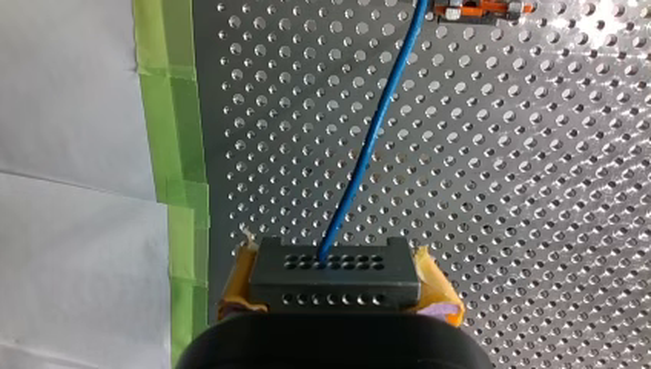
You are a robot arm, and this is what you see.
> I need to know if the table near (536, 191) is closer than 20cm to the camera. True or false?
false
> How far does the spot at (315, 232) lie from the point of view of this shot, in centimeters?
43.0cm
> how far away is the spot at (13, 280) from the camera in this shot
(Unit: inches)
20.4in
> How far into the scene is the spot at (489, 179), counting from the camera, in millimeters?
388mm
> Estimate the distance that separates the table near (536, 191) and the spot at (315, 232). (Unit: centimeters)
19.4cm
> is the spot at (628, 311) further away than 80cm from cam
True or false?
false
